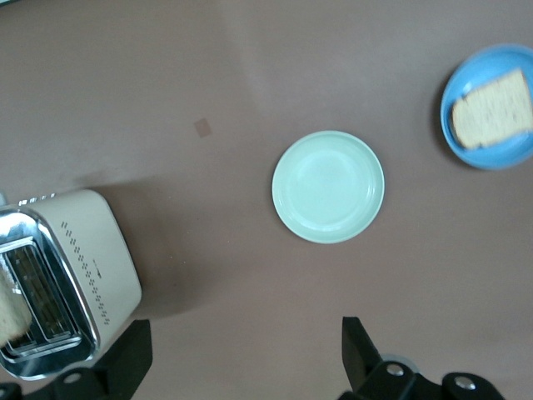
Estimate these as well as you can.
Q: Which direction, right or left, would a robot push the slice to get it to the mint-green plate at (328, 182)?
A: left
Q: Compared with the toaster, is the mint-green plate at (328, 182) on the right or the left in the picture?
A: right
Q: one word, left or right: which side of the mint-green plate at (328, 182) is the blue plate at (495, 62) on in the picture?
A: right
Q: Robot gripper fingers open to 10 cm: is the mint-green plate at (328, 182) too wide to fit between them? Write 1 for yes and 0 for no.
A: 1
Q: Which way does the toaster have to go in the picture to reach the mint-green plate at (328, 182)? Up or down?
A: up
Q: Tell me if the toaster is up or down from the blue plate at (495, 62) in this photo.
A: down
